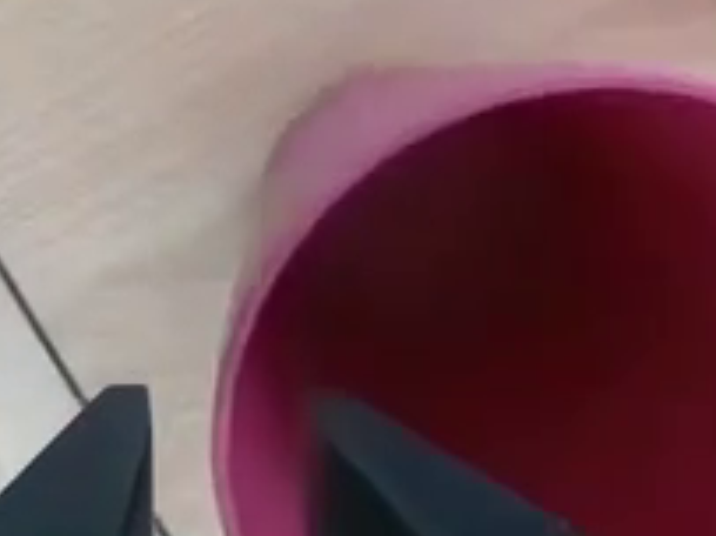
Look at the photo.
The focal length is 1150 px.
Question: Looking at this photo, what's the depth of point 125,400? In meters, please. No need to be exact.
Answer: around 0.10 m

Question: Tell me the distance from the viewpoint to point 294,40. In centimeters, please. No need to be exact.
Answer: around 24 cm

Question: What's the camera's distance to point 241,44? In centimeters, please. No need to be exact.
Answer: around 24 cm

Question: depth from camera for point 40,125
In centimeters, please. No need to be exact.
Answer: around 24 cm

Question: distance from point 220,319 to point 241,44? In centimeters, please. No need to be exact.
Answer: around 6 cm

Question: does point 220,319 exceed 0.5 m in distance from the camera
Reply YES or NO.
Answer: NO

